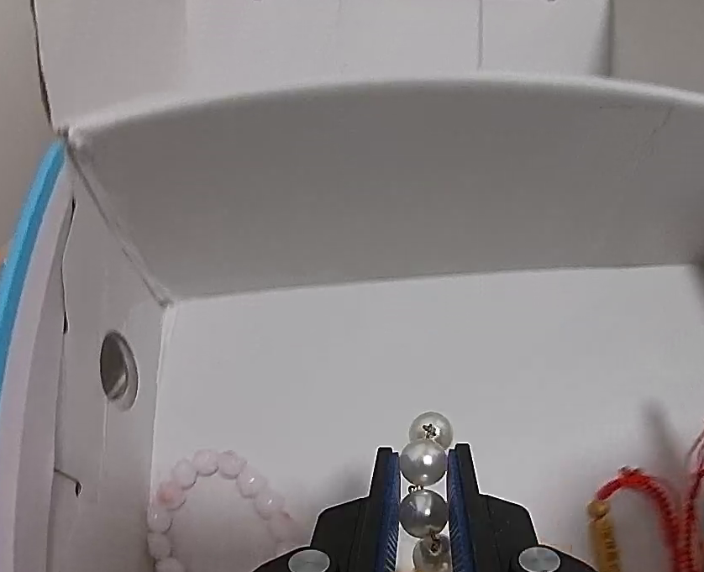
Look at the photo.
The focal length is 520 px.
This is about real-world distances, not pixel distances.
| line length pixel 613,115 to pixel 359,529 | 181 millimeters |
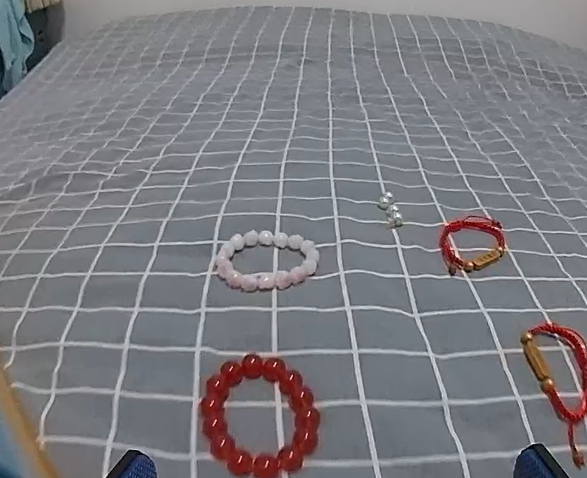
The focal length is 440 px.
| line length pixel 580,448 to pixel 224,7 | 1172 millimeters |
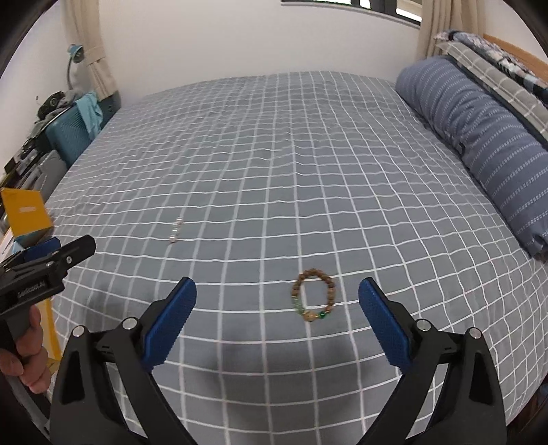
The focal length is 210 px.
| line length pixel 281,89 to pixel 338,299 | 789 millimeters |
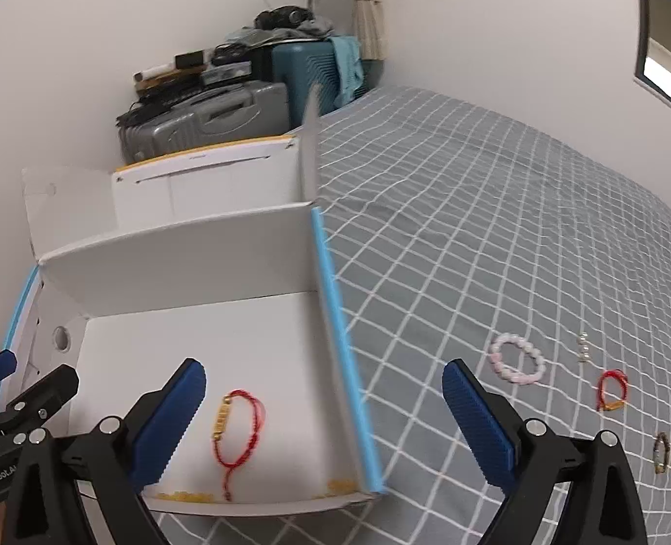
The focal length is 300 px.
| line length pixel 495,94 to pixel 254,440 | 1196 millimeters |
